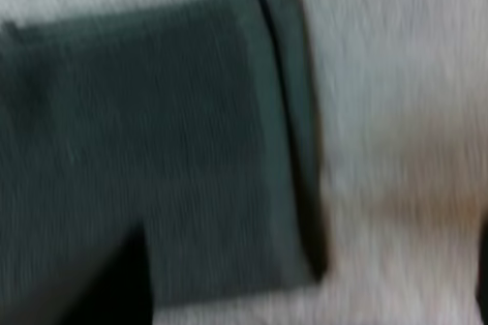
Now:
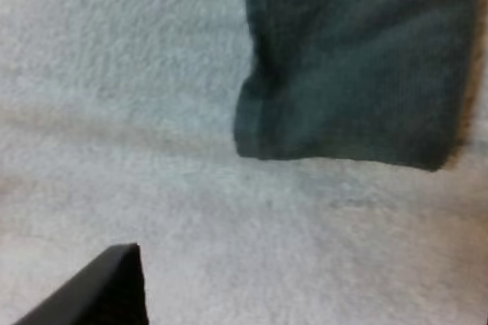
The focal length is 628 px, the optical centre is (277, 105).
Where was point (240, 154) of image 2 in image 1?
out of view
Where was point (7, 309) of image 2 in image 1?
out of view
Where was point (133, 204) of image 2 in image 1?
out of view
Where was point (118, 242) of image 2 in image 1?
out of view
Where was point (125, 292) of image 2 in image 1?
on the gripper
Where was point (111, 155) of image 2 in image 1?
out of view
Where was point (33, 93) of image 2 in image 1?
out of view
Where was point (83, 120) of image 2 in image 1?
out of view
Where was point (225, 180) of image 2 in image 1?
out of view
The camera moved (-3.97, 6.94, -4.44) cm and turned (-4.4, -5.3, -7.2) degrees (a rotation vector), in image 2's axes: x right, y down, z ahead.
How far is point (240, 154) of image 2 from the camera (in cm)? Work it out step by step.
In image 1: out of view, so can't triangulate
Estimated depth ≈ 34.2 cm
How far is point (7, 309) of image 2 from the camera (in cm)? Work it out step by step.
In image 1: out of view, so can't triangulate
Estimated depth ≈ 39.7 cm
